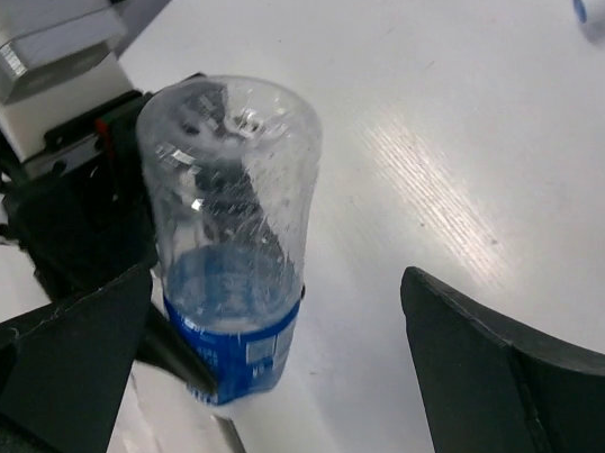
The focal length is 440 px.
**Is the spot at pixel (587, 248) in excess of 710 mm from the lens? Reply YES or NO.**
NO.

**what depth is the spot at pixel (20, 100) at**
Approximately 163 mm.

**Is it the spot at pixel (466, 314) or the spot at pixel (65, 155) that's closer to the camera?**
The spot at pixel (466, 314).

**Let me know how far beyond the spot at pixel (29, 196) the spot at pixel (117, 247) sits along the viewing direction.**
Approximately 50 mm.

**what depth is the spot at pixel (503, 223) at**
Approximately 385 mm.

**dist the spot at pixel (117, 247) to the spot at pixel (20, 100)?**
Approximately 76 mm.

